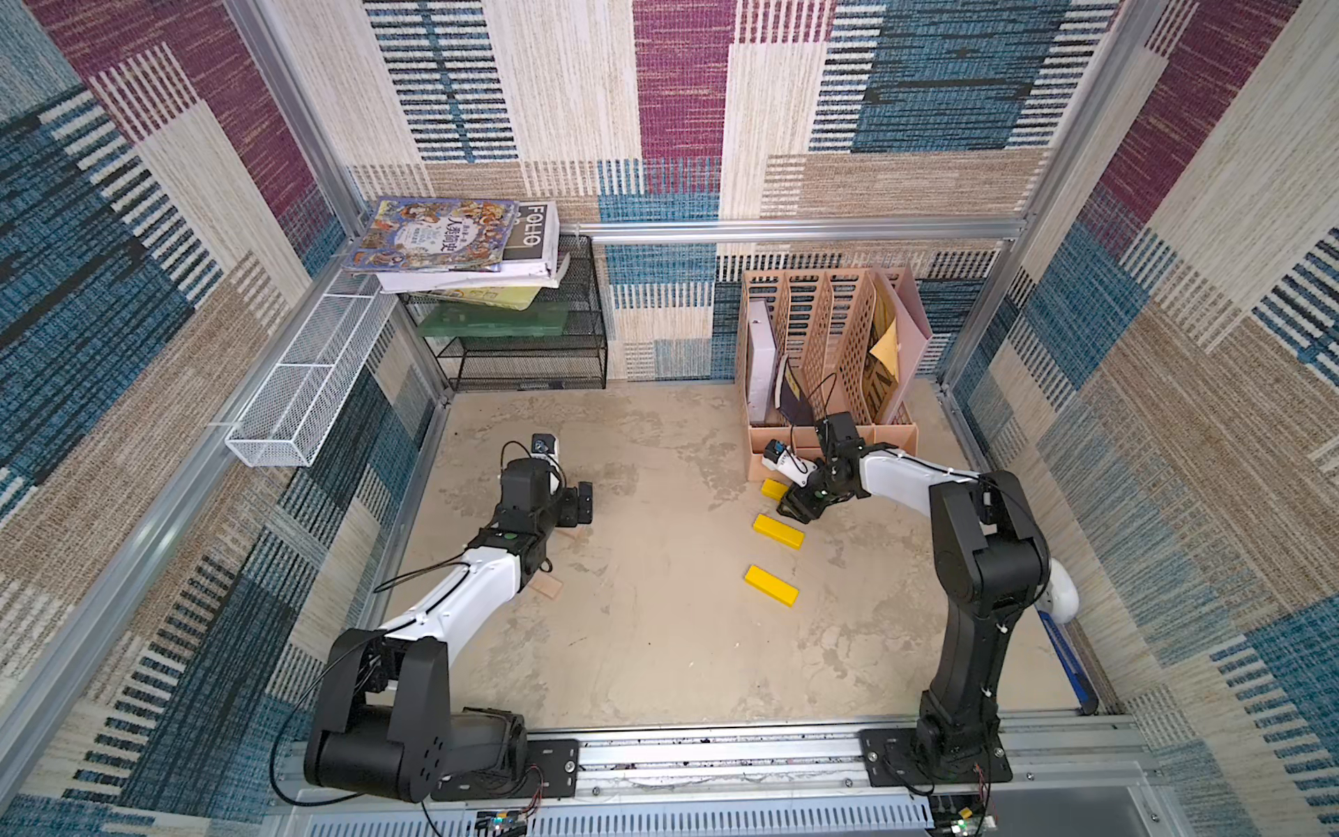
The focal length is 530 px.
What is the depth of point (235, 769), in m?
0.68
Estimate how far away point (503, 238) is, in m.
0.82
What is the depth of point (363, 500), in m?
0.96
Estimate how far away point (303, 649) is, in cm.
80.3
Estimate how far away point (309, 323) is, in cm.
79.0
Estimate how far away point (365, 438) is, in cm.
97.0
